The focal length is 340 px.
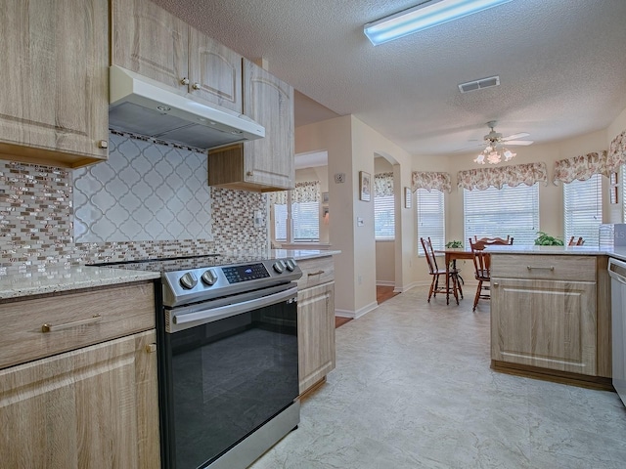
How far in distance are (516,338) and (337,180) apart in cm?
258

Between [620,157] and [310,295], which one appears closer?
[310,295]

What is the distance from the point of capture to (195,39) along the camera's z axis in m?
1.78

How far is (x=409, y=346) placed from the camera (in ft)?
10.2

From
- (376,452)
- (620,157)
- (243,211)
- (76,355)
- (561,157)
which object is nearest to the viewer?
(76,355)

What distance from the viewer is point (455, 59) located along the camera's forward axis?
283cm

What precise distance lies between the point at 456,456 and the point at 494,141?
13.3 ft

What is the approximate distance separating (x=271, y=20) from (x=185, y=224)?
148cm

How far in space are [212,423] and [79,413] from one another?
507 millimetres

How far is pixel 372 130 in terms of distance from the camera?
4777 mm

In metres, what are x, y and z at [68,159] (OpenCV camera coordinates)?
(-1.06, -0.32, 1.49)

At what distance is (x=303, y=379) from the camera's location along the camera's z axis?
2.07 metres

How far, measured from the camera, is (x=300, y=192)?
23.5 ft

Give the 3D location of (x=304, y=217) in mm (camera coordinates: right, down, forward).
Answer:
(-175, -360, 7211)

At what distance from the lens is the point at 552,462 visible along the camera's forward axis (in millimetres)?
1550

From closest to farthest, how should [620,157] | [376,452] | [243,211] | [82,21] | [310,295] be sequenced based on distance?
[82,21]
[376,452]
[310,295]
[243,211]
[620,157]

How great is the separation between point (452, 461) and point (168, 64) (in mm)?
2291

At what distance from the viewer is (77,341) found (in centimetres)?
106

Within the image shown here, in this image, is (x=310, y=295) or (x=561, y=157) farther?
(x=561, y=157)

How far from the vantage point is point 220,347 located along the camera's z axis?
4.69 feet

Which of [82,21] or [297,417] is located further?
[297,417]

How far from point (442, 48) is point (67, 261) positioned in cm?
286

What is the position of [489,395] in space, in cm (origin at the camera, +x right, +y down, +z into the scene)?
(112, 102, 218)
